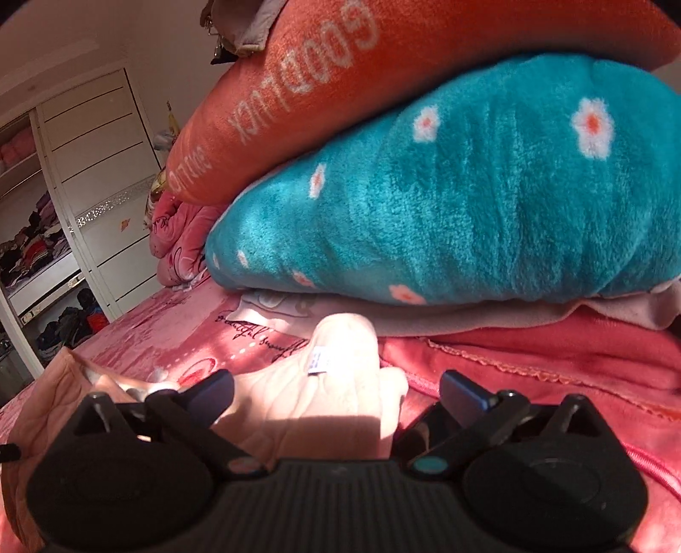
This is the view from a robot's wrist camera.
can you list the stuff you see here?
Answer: there are plush cushions, a pink bed cover, a light pink cloth item, a white wardrobe with clothes in it, and a black gripper.
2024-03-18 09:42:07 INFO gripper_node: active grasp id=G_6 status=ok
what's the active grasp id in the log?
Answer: it's G_6
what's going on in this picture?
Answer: a black gripper is held over a bed with a light pink piece of fabric in front of it, plush cushions stacked behind and an open wardrobe off to the left.
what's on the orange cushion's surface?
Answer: it has pale lettering on it, including the words "good luck".
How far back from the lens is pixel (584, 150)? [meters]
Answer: 0.092
